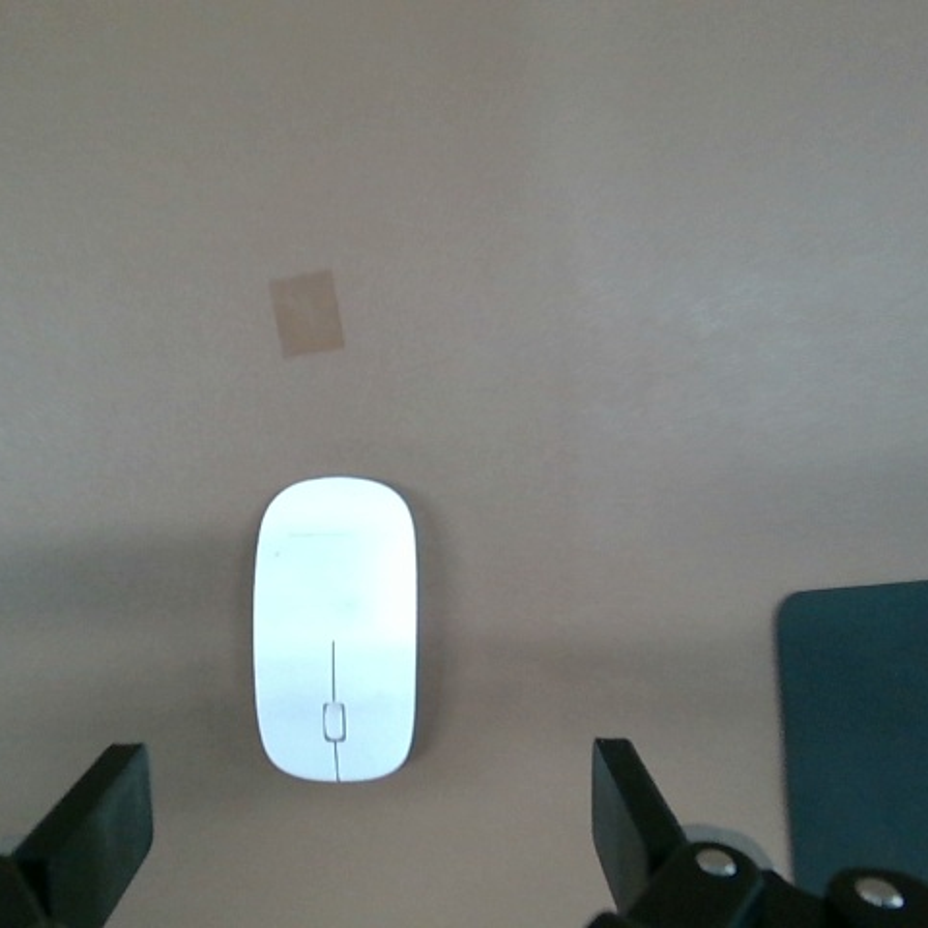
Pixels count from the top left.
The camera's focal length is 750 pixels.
Right now, the small white oval mouse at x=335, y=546 is 0.111 m from the gripper tips.
